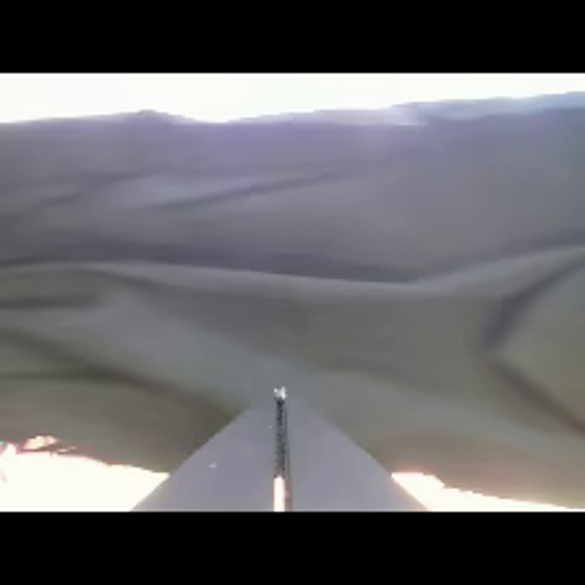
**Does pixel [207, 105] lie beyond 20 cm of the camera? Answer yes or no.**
Yes

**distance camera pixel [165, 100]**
Roughly 40.5 cm from the viewpoint.

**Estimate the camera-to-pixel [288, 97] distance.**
It's roughly 39.9 cm from the lens.

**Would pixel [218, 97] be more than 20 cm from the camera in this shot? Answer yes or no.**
Yes

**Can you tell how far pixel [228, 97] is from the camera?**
Roughly 40.2 cm.

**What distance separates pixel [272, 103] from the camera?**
That's 40.1 cm.

